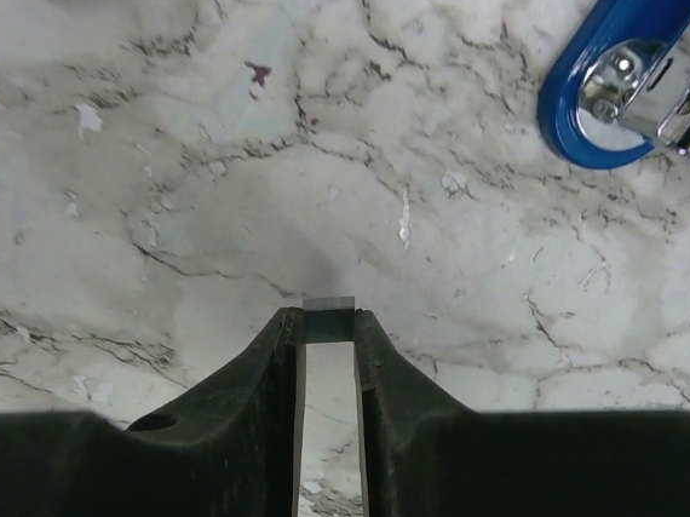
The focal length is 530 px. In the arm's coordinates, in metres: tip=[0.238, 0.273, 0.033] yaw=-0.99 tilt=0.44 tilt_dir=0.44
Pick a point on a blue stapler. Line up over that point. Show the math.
Blue stapler: pixel (689, 34)
Where the gripper would land: (329, 303)
Error right in the picture: about 0.081 m
Error up in the picture: about 0.075 m
Picture right, in the arm's axes = (cos(yaw), sin(yaw)) = (cos(-0.99), sin(-0.99)) = (0.549, -0.836)
Picture up, in the arm's axes = (-sin(yaw), cos(yaw)) = (0.836, 0.549)
Move = error right * picture right + error up * picture up = 0.081 * (0.549, -0.836) + 0.075 * (0.836, 0.549) = (0.107, -0.027) m
Goal = tip + move = (0.238, 0.273) + (0.107, -0.027) = (0.345, 0.246) m
Distance to move = sqrt(0.107^2 + (-0.027)^2) = 0.110 m
Already lined up (within 0.02 m)? 0.110 >= 0.02, so no
